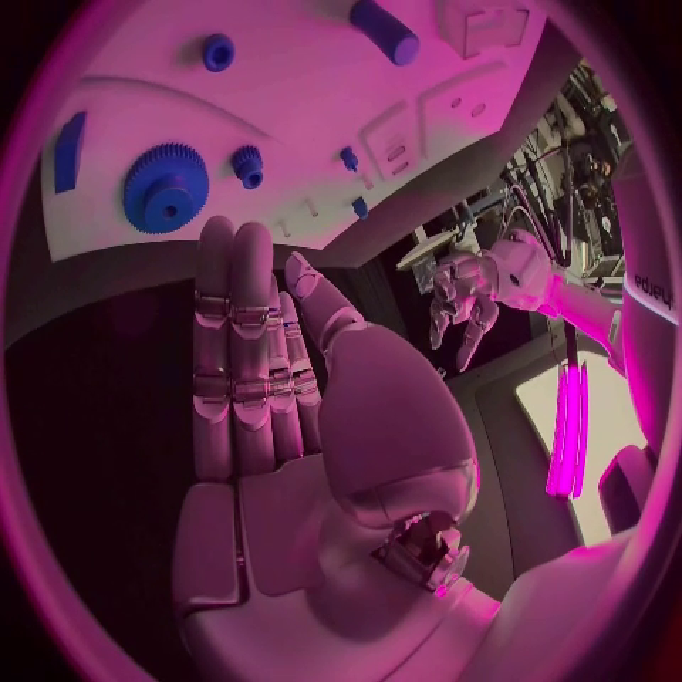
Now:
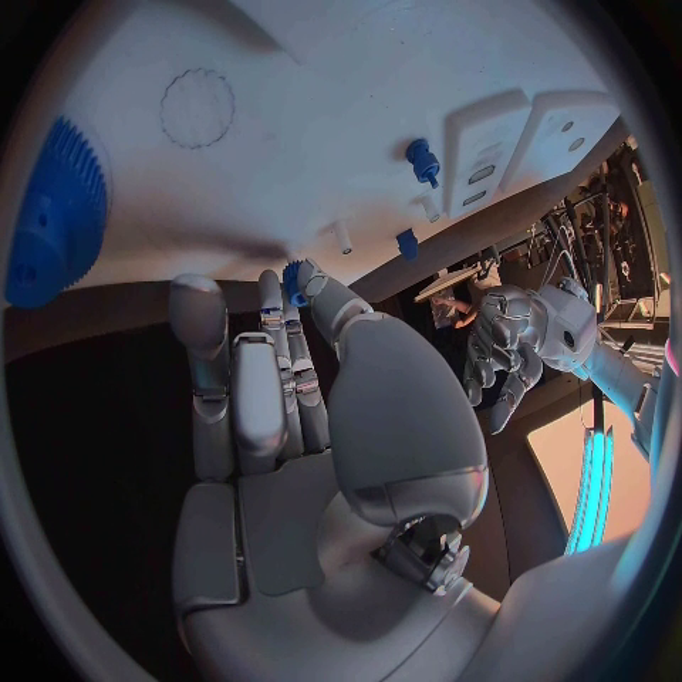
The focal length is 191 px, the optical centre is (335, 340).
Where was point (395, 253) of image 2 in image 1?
[355, 217]
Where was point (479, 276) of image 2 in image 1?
[457, 238]
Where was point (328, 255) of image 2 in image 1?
[306, 220]
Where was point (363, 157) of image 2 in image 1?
[316, 164]
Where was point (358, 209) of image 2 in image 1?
[319, 190]
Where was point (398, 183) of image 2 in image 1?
[341, 171]
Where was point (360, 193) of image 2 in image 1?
[318, 181]
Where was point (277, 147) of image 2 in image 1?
[276, 168]
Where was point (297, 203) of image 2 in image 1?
[285, 191]
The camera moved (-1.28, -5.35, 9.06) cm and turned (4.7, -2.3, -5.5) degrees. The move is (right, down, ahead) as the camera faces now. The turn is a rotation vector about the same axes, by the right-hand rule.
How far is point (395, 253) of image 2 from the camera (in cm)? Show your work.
Same point in image 1: (355, 217)
Lens distortion: too large to triangulate
Depth ~ 23.7 cm
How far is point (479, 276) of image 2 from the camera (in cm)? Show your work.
Same point in image 1: (457, 238)
Lens distortion: too large to triangulate
Depth ~ 125.1 cm
